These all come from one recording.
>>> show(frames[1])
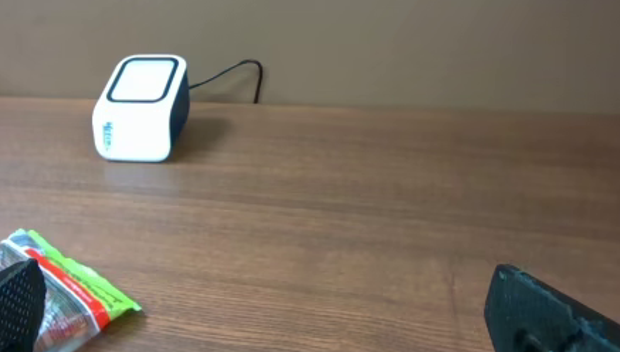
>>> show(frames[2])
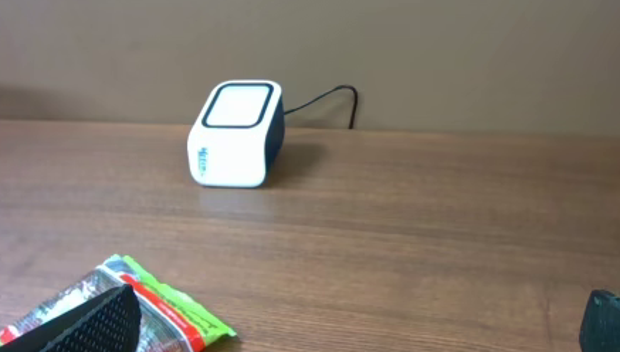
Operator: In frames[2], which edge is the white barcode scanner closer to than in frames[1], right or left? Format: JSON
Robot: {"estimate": "right"}
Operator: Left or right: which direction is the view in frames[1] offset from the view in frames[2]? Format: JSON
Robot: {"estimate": "right"}
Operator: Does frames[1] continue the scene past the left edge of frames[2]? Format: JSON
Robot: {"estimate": "no"}
